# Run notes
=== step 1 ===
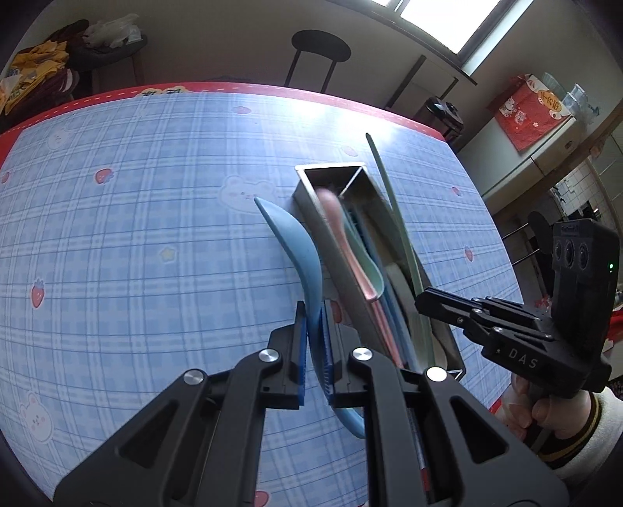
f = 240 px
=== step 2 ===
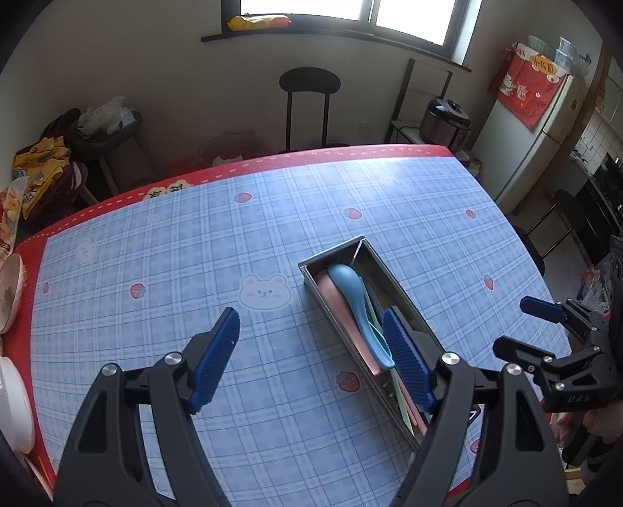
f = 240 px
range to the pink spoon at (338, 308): 10.7 inches.
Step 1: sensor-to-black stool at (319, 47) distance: 28.2 inches.
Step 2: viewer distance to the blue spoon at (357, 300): 10.6 inches.
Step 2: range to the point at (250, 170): 16.7 inches.
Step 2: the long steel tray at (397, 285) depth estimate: 10.9 inches.
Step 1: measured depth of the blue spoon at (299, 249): 4.3 inches.
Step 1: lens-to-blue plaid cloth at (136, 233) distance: 8.0 inches.
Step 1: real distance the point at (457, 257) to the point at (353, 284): 10.2 inches.
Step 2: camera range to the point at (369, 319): 10.7 inches.
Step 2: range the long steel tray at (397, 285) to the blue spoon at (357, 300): 2.2 inches.
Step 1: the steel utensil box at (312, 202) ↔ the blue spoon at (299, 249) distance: 6.4 inches.
